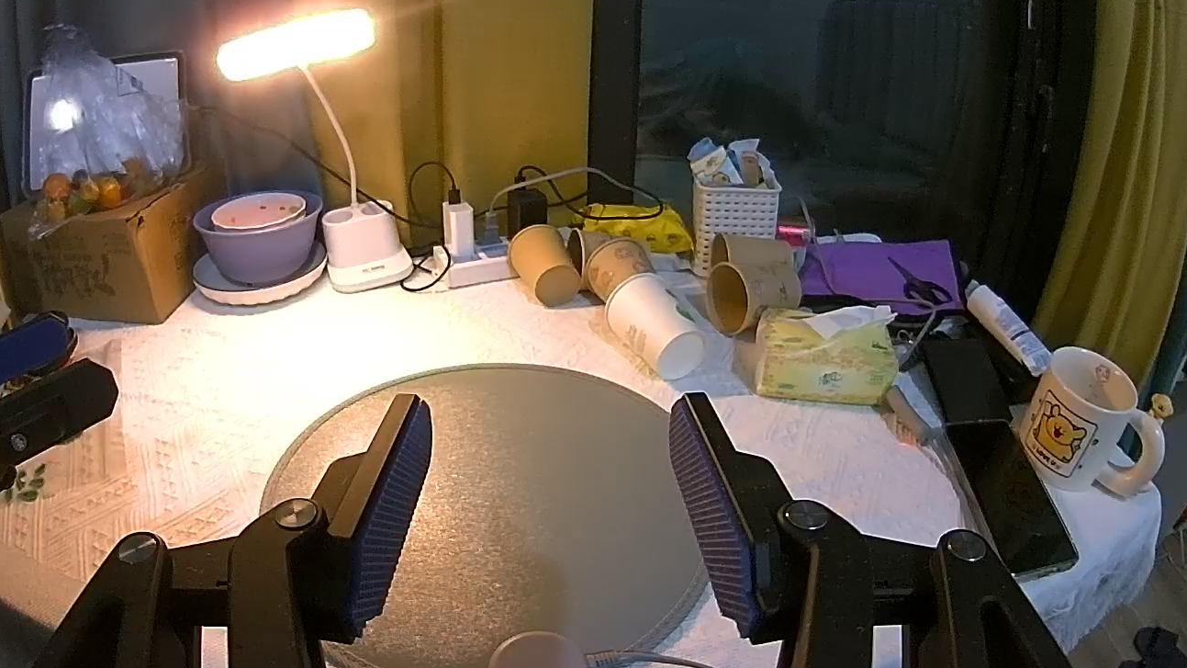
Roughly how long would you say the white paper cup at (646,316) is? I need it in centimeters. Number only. 10.3
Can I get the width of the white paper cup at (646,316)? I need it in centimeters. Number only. 5.4
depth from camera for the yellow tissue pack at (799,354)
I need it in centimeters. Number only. 42.5
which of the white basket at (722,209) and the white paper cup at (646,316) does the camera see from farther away white basket
